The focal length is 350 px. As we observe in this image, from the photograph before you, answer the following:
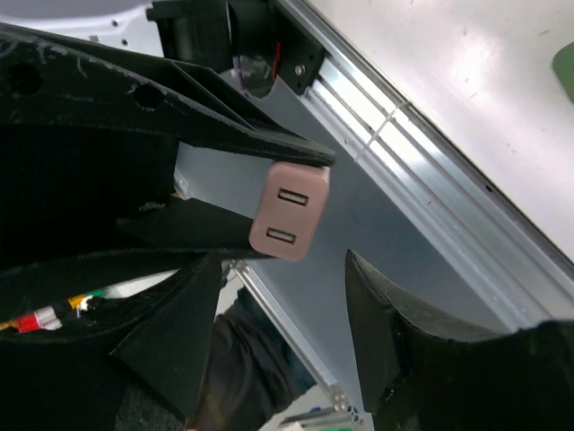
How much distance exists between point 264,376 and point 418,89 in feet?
3.33

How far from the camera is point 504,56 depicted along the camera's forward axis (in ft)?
0.93

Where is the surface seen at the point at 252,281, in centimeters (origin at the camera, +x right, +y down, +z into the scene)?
(-9.4, 15.3, 79.6)

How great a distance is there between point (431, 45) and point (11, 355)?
365 mm

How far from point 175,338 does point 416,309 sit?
6.2 cm

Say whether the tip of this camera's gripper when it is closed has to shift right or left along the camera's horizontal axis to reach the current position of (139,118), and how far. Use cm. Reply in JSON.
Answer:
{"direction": "left", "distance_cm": 4.5}

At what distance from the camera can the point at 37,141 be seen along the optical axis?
0.370ft

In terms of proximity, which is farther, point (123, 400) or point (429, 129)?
point (429, 129)

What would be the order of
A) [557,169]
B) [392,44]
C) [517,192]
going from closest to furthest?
1. [557,169]
2. [517,192]
3. [392,44]

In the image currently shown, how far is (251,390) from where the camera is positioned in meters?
1.06

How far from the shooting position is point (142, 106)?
0.11 meters

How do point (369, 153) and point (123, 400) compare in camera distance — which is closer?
point (123, 400)

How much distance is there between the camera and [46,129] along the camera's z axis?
0.11m

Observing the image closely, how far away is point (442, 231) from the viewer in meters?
0.39

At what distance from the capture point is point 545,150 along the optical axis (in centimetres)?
28.9

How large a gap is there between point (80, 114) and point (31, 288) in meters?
0.06

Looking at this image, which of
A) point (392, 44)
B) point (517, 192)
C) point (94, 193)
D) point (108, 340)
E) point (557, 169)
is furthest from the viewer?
point (392, 44)

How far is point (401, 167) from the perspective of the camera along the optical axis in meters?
0.40

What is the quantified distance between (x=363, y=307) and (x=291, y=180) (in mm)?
60

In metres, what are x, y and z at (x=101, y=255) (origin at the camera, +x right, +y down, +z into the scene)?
(-0.070, 0.015, 0.128)

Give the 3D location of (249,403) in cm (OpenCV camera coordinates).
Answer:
(-13.3, 56.5, 104.3)

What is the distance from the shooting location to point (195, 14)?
1.131ft

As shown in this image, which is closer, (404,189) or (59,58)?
(59,58)

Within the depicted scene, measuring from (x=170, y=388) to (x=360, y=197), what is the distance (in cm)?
39.3

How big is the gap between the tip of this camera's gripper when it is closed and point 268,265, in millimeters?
575

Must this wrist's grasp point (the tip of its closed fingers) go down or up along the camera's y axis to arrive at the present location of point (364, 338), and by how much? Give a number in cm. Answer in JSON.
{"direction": "down", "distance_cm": 1.8}

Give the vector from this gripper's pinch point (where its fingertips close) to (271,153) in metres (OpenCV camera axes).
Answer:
(-0.004, -0.042, -0.010)
